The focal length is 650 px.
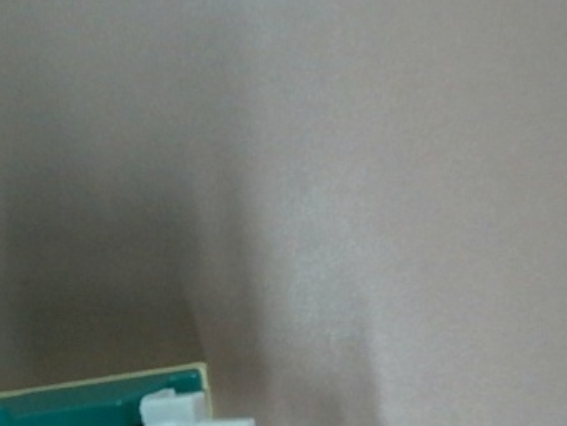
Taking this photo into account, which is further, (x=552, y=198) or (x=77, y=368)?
(x=552, y=198)

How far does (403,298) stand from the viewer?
214 millimetres

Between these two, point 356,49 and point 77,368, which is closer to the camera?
point 77,368

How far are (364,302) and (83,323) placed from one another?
9.1cm

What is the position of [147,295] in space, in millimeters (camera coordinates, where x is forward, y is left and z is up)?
(206, 43, -27)

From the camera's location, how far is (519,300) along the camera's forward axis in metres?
0.22

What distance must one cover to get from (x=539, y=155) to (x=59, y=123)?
0.532 feet

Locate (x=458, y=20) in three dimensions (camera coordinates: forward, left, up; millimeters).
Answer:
(228, -61, 67)

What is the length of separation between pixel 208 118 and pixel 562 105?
0.408 ft

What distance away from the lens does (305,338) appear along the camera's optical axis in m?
0.21

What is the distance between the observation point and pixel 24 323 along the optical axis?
0.662ft

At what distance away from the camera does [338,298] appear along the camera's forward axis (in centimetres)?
21.2

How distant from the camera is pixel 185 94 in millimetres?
216

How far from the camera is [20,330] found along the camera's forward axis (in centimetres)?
20.1

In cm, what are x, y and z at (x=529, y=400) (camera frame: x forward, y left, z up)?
(21.3, -8.5, -6.4)

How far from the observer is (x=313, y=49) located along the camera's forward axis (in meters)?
0.22

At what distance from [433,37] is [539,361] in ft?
0.39

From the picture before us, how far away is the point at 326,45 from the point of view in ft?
0.73

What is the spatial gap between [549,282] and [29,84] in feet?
0.61

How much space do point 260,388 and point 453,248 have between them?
0.263 ft
